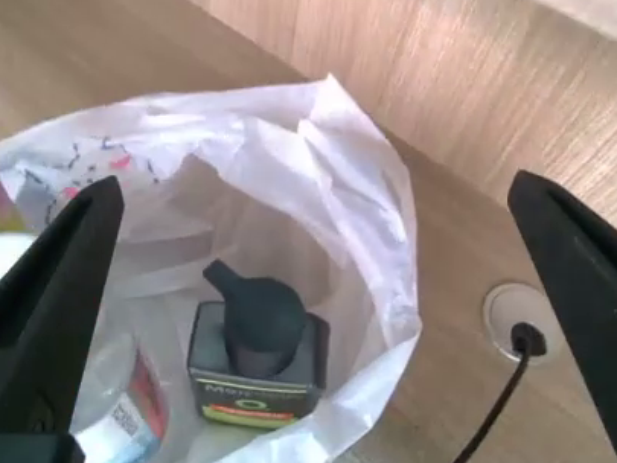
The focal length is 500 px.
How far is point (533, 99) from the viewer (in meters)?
0.288

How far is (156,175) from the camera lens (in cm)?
29.8

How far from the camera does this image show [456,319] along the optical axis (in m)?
0.315

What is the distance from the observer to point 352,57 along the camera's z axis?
1.151ft

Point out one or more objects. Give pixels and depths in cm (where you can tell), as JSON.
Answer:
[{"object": "bag", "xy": [366, 203]}, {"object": "black-capped bottle", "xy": [258, 332]}, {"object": "counter", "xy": [459, 271], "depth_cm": 33.4}]

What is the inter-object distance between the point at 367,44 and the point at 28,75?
246 mm

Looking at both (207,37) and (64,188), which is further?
(207,37)

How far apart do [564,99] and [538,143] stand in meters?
0.034

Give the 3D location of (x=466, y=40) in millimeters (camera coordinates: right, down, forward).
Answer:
(91, -111, 289)

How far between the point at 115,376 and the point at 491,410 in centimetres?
22.3

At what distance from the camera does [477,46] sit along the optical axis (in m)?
0.288

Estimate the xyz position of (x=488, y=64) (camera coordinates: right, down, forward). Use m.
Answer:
(0.103, -0.097, 0.291)

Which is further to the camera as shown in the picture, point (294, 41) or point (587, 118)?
point (294, 41)

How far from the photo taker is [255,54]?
0.385 m

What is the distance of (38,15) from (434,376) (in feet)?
1.292

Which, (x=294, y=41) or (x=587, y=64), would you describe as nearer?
(x=587, y=64)

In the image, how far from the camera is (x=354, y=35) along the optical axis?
0.338 metres

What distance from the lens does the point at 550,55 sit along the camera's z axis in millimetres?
266
